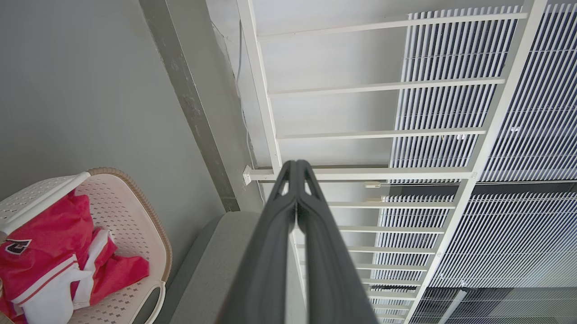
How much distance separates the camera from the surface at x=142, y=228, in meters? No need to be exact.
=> ~0.44 m
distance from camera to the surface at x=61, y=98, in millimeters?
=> ~389 mm
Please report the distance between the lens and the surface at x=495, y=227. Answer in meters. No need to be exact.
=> ~1.12 m
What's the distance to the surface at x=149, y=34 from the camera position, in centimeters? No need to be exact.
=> ~60 cm
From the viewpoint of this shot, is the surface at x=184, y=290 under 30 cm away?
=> No
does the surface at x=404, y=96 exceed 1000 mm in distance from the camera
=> No
